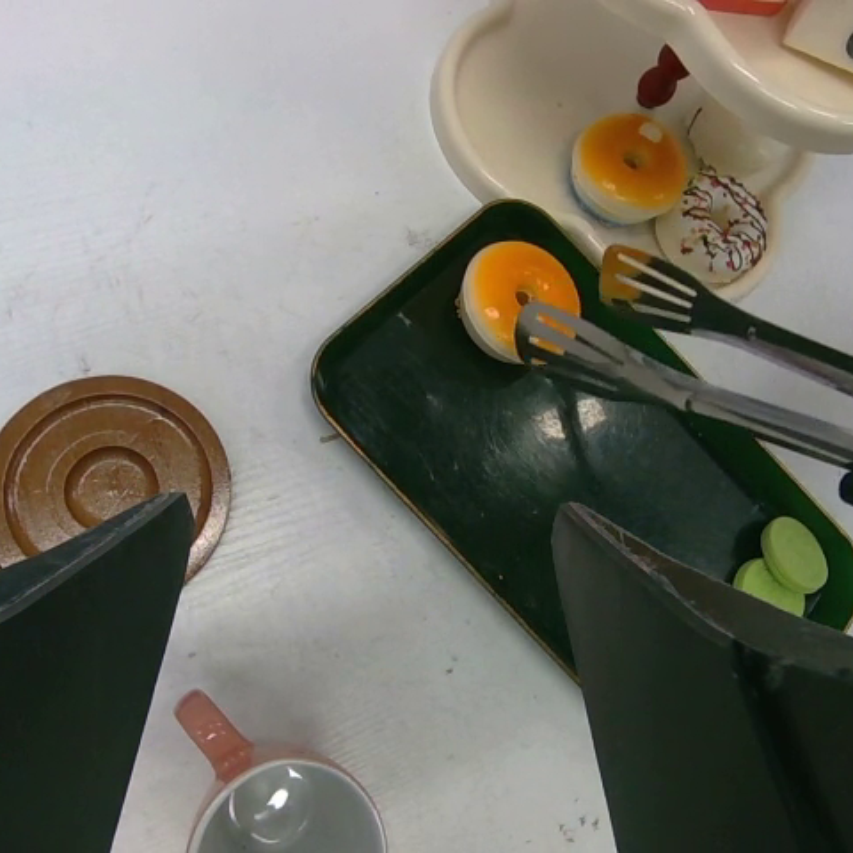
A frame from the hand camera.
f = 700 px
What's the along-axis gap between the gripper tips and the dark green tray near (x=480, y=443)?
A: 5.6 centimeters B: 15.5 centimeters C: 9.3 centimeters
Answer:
B: 15.5 centimeters
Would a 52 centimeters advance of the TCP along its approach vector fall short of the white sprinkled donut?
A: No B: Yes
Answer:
A: No
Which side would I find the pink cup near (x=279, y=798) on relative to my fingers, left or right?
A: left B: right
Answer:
A: left
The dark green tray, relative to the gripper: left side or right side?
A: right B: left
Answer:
A: right
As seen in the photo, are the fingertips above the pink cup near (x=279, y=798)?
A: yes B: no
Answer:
A: yes
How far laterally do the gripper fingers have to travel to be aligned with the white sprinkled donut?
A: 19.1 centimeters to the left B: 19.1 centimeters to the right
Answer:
B: 19.1 centimeters to the right
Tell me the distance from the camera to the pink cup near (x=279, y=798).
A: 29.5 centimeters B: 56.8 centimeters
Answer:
A: 29.5 centimeters
